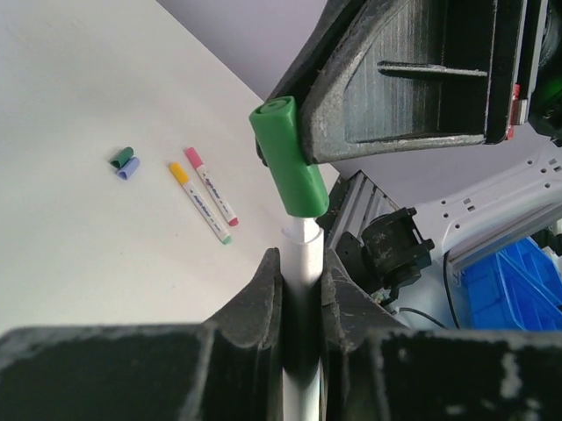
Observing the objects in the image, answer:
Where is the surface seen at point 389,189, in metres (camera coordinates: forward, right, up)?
(0.791, 0.232, 0.044)

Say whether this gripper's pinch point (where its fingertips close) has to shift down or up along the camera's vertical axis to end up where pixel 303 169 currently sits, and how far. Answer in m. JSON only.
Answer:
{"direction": "up", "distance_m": 0.028}

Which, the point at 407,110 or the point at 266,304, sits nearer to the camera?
the point at 266,304

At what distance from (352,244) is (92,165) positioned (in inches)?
14.27

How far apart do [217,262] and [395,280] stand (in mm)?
221

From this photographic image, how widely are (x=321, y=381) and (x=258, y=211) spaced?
1.387ft

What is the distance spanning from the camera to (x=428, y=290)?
27.24 inches

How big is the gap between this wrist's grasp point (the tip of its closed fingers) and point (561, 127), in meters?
0.20

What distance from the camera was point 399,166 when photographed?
755 millimetres

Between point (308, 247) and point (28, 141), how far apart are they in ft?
1.29

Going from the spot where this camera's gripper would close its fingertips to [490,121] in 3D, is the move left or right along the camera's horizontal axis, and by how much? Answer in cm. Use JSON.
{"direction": "right", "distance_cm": 6.5}

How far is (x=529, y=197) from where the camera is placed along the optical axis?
41.6 cm

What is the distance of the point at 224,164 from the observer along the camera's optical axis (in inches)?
21.68

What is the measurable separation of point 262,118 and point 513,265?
2.871ft

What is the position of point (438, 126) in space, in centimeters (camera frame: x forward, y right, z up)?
(13.5, 5.8, 3.1)

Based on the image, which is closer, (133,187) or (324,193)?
(324,193)

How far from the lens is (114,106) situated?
0.49 meters

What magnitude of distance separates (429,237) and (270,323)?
40.8 cm

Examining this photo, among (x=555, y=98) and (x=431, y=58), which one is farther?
(x=555, y=98)

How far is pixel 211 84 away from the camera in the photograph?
64.6 centimetres

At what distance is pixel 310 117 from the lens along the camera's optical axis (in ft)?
0.29

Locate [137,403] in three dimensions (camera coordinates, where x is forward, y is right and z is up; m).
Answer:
(0.032, -0.012, -0.016)

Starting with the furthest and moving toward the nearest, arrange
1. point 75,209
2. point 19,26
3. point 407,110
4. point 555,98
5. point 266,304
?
point 19,26 > point 75,209 > point 555,98 > point 407,110 > point 266,304

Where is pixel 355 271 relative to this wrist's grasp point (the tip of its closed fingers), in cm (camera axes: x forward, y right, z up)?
(34.5, 8.9, -6.2)

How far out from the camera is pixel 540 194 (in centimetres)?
41.2

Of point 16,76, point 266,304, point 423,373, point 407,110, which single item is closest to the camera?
point 423,373

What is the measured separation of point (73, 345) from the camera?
3.5 cm
